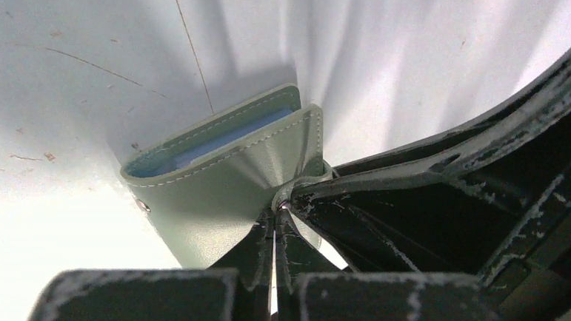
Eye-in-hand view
Lateral offset direction of the card holder at column 207, row 177 relative to the TCP: left or right? Tell me briefly.

To reach the card holder at column 207, row 177, the hand has to go left.

Tell me how far into the scene the card holder at column 207, row 177 sits, measured from the camera. Use cm. Tell me briefly.

Measured from the camera, the card holder at column 207, row 177 is 11.9 cm away.

